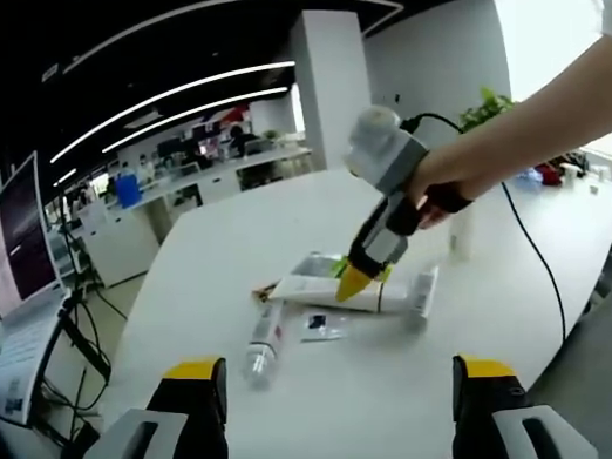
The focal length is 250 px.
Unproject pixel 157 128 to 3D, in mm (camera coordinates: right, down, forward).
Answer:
(-3374, -2324, 4535)

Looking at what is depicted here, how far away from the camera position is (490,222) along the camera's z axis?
450mm

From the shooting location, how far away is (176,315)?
0.380 meters

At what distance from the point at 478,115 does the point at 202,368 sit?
115.1 centimetres

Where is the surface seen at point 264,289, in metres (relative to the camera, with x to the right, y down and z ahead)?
(-0.070, 0.098, 0.399)

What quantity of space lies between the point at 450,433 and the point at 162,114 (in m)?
6.189

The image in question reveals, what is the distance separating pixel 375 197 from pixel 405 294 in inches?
18.36

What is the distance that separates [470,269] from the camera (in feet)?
1.078

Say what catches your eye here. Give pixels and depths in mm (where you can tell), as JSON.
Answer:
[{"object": "round white table", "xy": [402, 399], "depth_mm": 182}, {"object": "cable", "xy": [548, 271]}, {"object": "white tube", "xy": [320, 297], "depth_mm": 319}, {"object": "clear tube", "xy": [420, 294]}]

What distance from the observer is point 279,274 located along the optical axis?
1.427 feet

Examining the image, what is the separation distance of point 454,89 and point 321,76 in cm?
147.1

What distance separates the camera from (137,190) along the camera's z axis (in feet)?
7.717

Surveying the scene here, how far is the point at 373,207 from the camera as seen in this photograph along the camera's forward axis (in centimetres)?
64.4

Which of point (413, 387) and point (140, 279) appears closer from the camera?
point (413, 387)

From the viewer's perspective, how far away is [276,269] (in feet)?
1.487

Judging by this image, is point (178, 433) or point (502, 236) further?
point (502, 236)

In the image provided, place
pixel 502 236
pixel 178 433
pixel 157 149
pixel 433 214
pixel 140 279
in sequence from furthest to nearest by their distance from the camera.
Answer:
pixel 157 149, pixel 140 279, pixel 502 236, pixel 433 214, pixel 178 433

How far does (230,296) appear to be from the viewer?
403 mm
